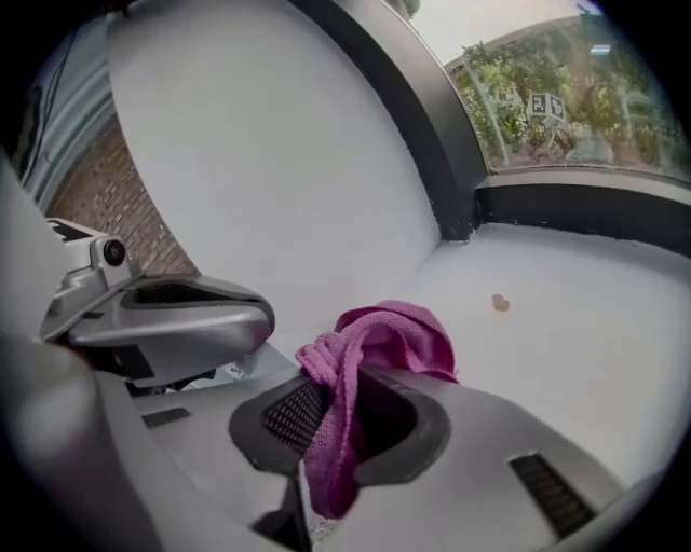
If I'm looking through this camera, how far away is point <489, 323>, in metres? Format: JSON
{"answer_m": 0.097}
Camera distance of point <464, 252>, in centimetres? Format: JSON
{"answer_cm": 16.6}
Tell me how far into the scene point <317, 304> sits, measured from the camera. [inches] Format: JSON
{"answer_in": 6.0}
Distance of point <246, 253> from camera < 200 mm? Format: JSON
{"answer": true}
